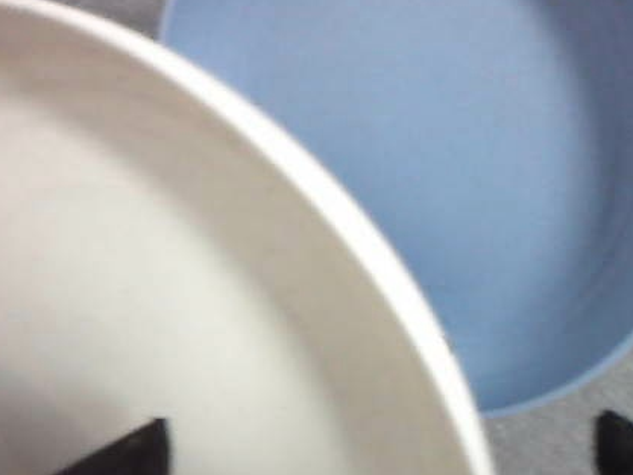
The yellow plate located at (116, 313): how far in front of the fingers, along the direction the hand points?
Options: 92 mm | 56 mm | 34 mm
34 mm
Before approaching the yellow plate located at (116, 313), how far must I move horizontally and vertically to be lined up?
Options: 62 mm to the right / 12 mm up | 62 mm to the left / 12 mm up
62 mm to the left / 12 mm up
